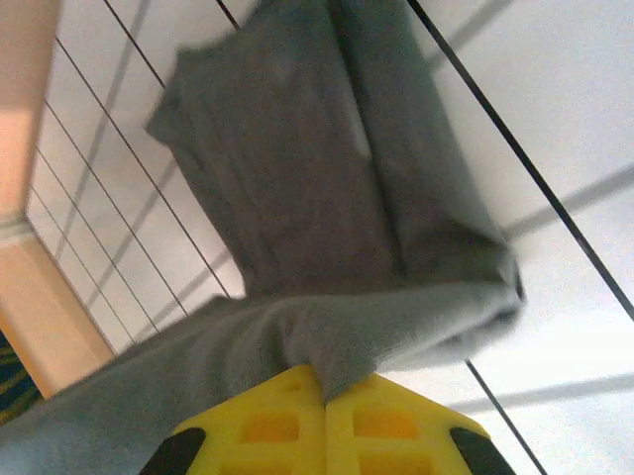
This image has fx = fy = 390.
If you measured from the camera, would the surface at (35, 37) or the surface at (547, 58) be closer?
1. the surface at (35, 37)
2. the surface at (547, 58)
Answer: 2
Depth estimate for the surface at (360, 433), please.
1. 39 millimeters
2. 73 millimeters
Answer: 2
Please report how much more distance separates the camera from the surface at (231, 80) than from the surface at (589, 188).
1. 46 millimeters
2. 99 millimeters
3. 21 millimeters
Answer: 2
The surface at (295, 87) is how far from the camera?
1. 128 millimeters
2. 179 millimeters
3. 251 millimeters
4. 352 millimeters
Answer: 3
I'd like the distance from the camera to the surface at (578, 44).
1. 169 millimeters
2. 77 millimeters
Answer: 1
